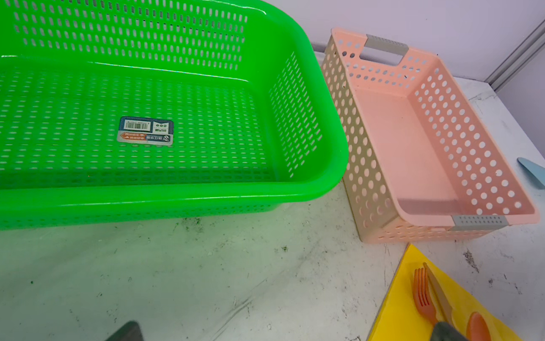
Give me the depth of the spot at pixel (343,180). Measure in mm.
approximately 372 mm
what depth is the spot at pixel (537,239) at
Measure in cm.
approximately 41.9 cm
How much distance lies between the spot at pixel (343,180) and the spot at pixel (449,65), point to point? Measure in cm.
approximately 49.3 cm
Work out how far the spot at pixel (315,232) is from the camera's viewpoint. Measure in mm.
approximately 322 mm
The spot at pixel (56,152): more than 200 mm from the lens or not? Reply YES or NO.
YES
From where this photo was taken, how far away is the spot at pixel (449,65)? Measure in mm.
approximately 653 mm
